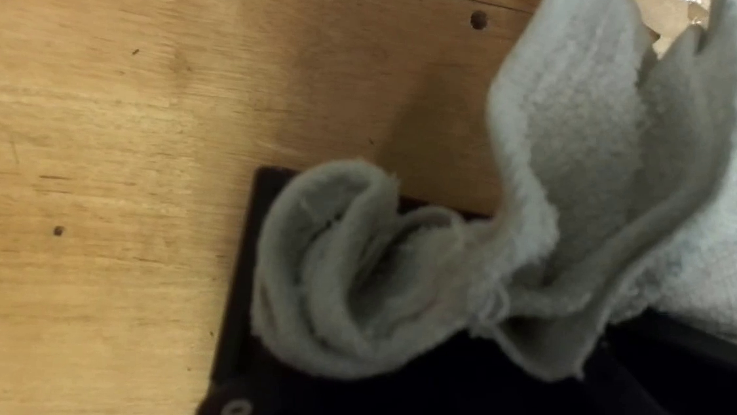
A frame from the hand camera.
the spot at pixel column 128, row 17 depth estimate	0.22 meters
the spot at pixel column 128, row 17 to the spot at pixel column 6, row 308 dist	0.14 meters
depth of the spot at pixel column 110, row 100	0.22 meters
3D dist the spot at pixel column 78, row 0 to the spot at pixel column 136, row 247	0.11 meters
